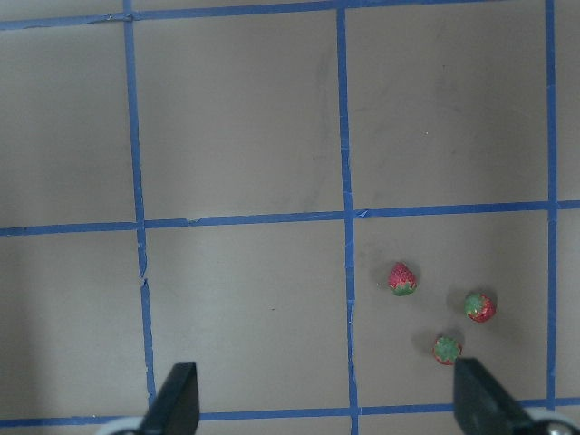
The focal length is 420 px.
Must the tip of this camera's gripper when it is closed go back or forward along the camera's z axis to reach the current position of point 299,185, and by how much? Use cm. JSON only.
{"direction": "forward", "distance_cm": 32.6}

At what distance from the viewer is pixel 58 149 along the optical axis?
1.595 ft

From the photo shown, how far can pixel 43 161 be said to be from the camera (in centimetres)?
48.7

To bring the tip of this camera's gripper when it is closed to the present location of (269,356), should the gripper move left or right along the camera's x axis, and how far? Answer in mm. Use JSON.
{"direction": "left", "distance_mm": 38}

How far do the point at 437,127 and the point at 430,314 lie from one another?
21.8 centimetres

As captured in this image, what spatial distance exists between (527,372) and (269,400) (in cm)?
30.9

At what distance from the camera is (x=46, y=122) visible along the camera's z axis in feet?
1.588

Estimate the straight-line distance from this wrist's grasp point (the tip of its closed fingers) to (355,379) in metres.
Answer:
0.372

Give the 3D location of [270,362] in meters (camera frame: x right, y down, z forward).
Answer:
(-0.025, 0.172, 0.502)

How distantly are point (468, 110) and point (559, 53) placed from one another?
0.119 m

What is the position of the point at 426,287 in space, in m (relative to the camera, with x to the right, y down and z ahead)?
(0.158, 0.081, 0.493)

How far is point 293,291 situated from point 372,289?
0.304ft

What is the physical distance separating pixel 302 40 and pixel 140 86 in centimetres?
19.2

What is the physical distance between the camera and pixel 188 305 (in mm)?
497

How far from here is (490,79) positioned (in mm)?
474

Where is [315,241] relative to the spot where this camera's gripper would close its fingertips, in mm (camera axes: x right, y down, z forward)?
(16, -31, 330)

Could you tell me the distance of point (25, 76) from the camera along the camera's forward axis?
48.1cm

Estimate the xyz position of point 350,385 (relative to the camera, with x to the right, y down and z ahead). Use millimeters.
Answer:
(71, 199, 502)

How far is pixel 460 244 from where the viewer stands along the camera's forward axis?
489mm

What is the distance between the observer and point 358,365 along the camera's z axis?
50.1 cm

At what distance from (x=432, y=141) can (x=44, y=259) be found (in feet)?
1.550

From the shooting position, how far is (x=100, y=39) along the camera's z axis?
477 mm
